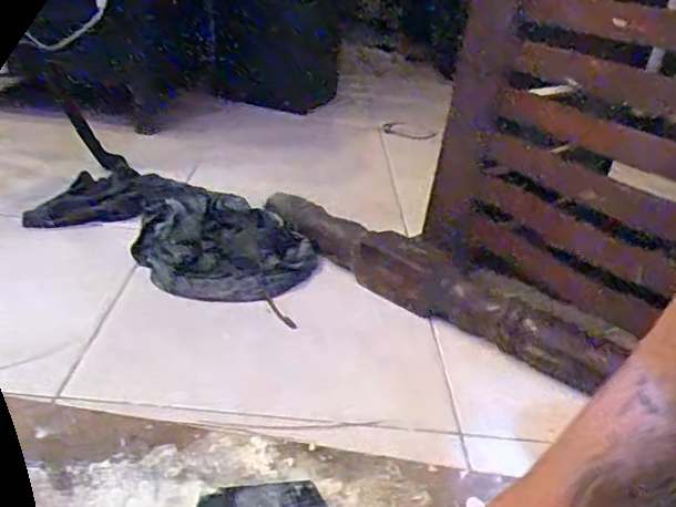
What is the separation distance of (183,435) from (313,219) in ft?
1.445

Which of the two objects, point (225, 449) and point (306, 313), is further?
point (306, 313)

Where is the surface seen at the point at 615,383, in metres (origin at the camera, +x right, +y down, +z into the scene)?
(0.161, 0.075, 0.366)

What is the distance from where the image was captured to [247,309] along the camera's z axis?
82.5 cm

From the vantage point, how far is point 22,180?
1169mm

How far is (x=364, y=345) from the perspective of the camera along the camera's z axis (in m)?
0.828

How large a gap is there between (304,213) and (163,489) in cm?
50.6

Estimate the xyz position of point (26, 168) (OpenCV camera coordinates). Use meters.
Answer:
(-0.572, -0.155, 1.159)

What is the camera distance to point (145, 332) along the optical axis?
0.778m

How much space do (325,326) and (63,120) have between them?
68.1 cm

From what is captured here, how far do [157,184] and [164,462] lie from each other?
24.78 inches

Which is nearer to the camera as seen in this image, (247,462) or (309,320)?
(247,462)

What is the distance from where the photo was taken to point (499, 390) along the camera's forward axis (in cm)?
73.4

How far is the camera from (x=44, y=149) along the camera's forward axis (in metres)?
1.228

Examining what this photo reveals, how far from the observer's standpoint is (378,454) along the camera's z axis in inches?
23.56

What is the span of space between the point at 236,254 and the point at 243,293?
85 millimetres

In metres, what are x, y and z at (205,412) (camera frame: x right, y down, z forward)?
(-0.131, 0.157, 0.625)

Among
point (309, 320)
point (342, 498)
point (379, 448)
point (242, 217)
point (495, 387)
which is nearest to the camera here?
point (342, 498)

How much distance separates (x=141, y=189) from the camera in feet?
3.475

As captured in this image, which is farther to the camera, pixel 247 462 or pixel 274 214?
pixel 274 214

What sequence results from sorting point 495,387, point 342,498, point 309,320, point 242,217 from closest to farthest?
1. point 342,498
2. point 495,387
3. point 309,320
4. point 242,217

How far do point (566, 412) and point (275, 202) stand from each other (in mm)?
502

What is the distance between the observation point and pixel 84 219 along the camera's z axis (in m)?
1.026
